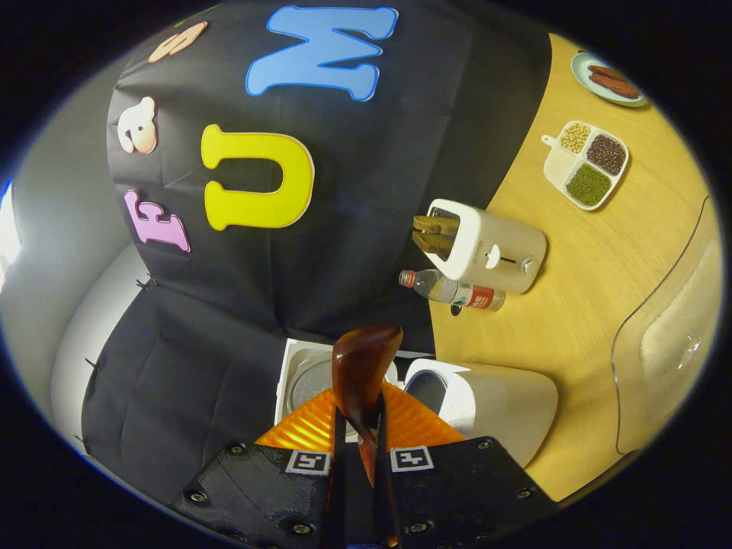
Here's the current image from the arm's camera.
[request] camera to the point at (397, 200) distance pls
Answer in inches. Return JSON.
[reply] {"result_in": 22.9}
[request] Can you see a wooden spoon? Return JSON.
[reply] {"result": true}
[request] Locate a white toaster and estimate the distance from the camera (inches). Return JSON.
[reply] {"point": [489, 248], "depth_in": 13.3}
